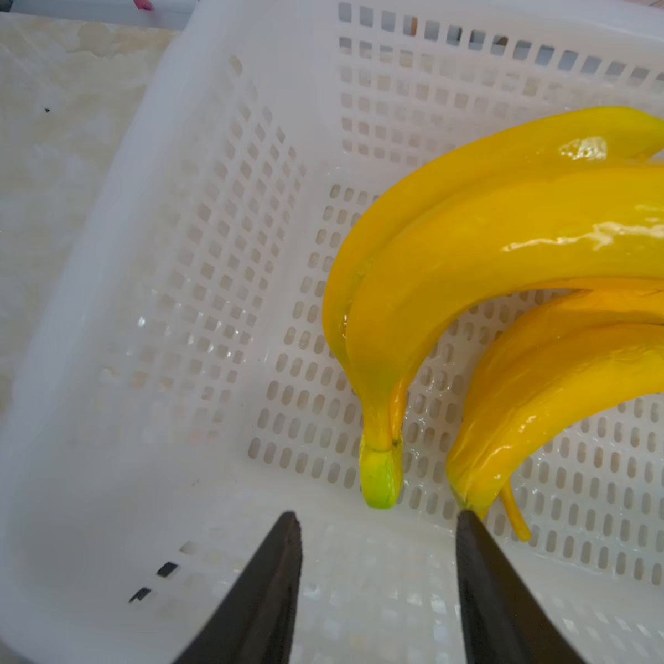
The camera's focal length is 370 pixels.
**Relative to where the hand is now, is the large yellow banana located at 608,365 left or right? Return JSON.**
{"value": "right"}

**Looking down the gripper's axis, how far ahead of the tips is the large yellow banana located at 608,365, in m? No need to be exact. Return JSON.**
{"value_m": 0.07}

